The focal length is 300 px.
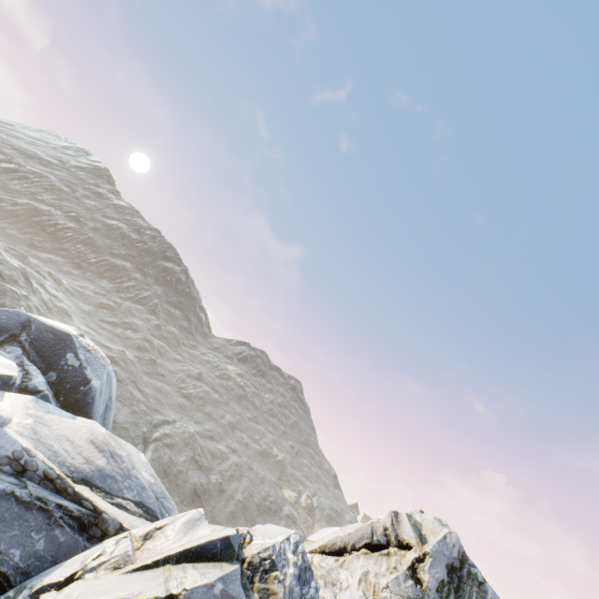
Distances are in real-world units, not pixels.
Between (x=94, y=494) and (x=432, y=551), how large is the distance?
10.1 m

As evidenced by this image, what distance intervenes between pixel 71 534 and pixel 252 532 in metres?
4.10

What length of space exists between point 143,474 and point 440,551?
43.4 feet

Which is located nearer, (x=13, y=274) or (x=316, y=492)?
(x=13, y=274)

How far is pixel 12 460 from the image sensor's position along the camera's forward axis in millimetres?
7078

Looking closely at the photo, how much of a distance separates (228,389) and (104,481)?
64.3 metres

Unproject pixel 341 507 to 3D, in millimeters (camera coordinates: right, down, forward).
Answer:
(9700, 48498, 69750)

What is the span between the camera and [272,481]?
165 feet

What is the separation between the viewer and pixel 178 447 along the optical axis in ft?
114

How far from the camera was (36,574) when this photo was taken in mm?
6191

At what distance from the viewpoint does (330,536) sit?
27.3 feet

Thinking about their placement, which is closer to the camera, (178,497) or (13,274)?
(178,497)

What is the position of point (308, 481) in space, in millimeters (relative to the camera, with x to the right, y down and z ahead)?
(2002, 40989, 67438)

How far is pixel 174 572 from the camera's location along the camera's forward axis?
5348 mm

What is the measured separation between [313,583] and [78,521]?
561 centimetres

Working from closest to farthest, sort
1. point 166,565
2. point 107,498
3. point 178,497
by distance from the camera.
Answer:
point 166,565 → point 107,498 → point 178,497

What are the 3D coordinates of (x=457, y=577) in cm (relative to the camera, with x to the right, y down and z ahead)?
(310, 547, 589)

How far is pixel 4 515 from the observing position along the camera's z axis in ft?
20.0

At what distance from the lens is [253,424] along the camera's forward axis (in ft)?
222

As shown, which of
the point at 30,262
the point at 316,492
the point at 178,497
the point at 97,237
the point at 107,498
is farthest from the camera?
the point at 97,237

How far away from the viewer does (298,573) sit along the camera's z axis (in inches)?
241

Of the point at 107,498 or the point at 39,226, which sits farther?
the point at 39,226

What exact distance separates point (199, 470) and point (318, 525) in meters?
28.2
